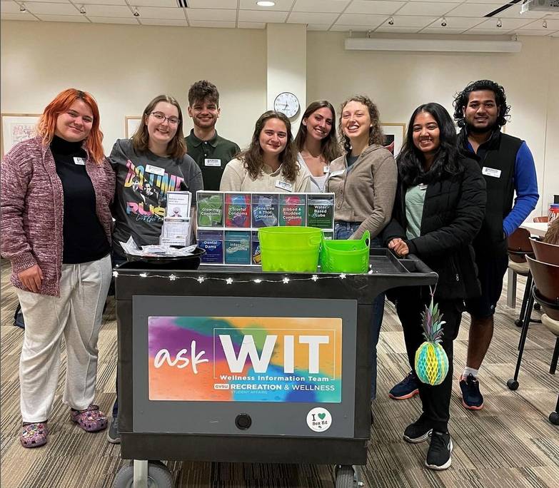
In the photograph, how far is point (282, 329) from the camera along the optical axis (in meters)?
1.77

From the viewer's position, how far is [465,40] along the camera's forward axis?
6840 mm

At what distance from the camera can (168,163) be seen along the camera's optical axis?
2496 mm

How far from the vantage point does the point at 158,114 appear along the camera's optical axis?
2410 millimetres

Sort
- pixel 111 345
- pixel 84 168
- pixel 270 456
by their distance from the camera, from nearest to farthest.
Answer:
pixel 270 456
pixel 84 168
pixel 111 345

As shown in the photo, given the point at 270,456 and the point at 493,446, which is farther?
the point at 493,446

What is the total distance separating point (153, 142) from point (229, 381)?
4.11 ft

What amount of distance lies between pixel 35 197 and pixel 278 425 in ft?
4.50

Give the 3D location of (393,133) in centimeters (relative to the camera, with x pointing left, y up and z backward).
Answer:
(-154, 149, -704)

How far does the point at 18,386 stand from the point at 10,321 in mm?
1469

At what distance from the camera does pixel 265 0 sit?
5406 millimetres

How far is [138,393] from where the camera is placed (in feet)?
5.91

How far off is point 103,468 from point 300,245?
1345mm

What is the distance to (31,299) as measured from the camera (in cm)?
229

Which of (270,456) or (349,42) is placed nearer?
(270,456)

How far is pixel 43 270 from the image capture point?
2.26 metres

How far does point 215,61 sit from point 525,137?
14.4 feet

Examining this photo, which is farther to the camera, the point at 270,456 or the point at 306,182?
the point at 306,182

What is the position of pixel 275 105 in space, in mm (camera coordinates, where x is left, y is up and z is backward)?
(54, 1735, -6531)

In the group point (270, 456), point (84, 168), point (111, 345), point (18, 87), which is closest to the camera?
point (270, 456)

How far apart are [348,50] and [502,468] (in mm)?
5754

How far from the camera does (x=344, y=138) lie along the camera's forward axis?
8.95 feet

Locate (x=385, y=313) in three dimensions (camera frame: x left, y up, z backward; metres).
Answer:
(-0.97, -0.64, -4.80)
